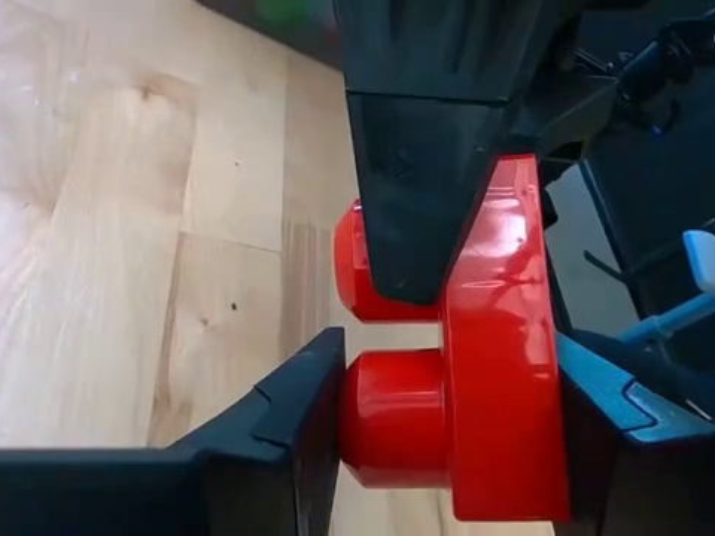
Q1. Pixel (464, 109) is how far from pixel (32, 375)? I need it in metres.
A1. approx. 0.159 m

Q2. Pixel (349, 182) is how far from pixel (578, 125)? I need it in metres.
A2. approx. 0.158 m

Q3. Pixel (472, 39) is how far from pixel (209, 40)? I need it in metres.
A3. approx. 0.255 m

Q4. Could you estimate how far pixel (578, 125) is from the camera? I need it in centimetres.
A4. approx. 13.6 cm

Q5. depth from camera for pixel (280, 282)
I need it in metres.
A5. approx. 0.222 m

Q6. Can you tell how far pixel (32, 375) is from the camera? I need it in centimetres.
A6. approx. 15.7 cm

